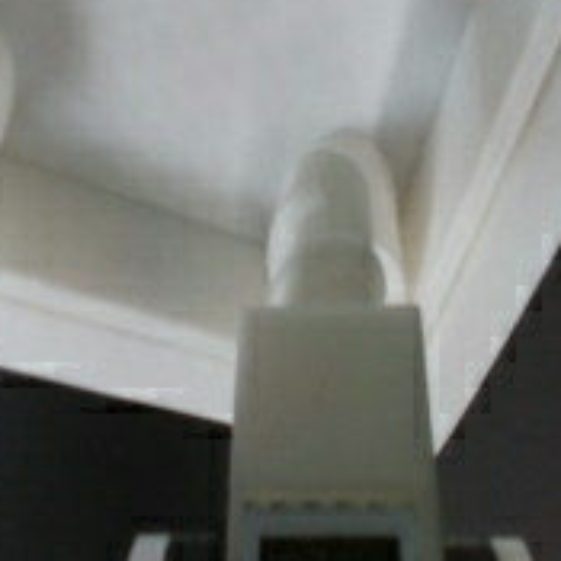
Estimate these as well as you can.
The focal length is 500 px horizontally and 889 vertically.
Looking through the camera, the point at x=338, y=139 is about 14.7 centimeters away.
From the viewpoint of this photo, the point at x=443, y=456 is 23.3 centimeters away.
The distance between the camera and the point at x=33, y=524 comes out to 26.7 centimeters.
